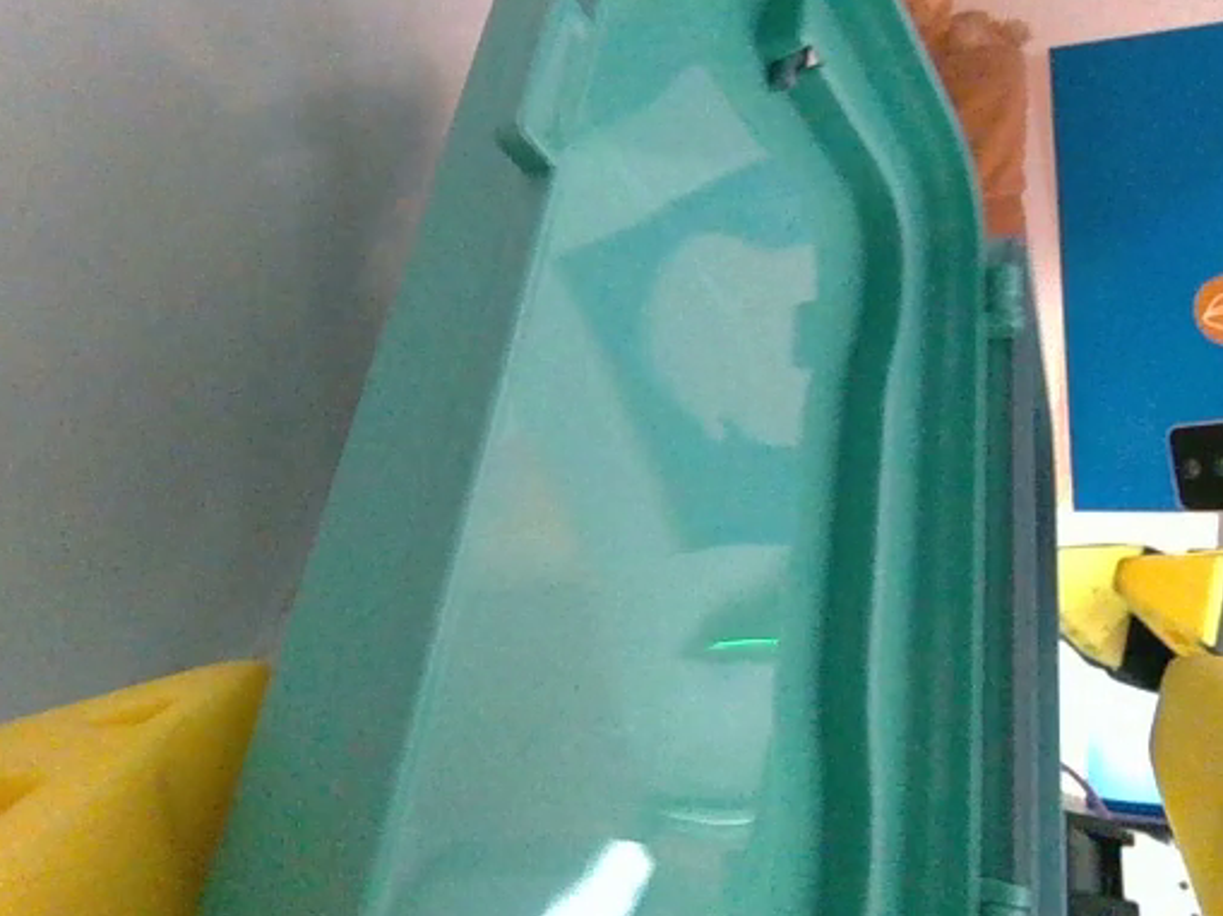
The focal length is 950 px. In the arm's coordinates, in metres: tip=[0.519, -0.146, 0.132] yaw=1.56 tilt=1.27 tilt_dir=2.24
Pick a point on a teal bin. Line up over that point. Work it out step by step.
Teal bin: at (669, 640)
Spot straight below the gripper: (13, 664)
Gap right in the picture ~ 0.049 m
Gap up in the picture ~ 0.002 m
Picture right, in the arm's axes = (cos(yaw), sin(yaw)) = (cos(1.56), sin(1.56)) = (0.011, 1.000)
Picture up, in the arm's axes = (-sin(yaw), cos(yaw)) = (-1.000, 0.011)
Move = gap right * picture right + gap up * picture up = 0.049 * (0.011, 1.000) + 0.002 * (-1.000, 0.011) = (-0.001, 0.049) m
Goal = tip + move = (0.519, -0.146) + (-0.001, 0.049) = (0.518, -0.097) m
Length of the move = sqrt((-0.001)**2 + 0.049**2) = 0.049 m
Lined up before moving (within 0.02 m)? 0.049 >= 0.02, so no
